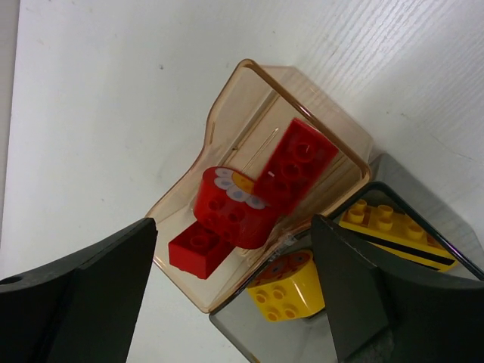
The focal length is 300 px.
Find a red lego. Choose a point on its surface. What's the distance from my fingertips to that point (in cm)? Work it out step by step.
Where the fingertips would meet: at (233, 222), depth: about 14.9 cm
Red lego: at (305, 153), depth: about 17.3 cm
Forward = object depth - fingertip depth = 17.3 - 14.9 = 2.4 cm
Right of the fingertips: about 4.1 cm
Down from the fingertips: about -3.7 cm
Total distance = sqrt(forward^2 + right^2 + down^2) = sqrt(2.4^2 + 4.1^2 + (-3.7)^2) = 6.0 cm
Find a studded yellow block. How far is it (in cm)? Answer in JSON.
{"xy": [392, 231], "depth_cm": 17.0}
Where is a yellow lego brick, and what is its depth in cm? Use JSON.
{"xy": [286, 293], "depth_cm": 20.6}
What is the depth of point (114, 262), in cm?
10.3
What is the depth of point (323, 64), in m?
0.18
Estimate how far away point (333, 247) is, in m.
0.11
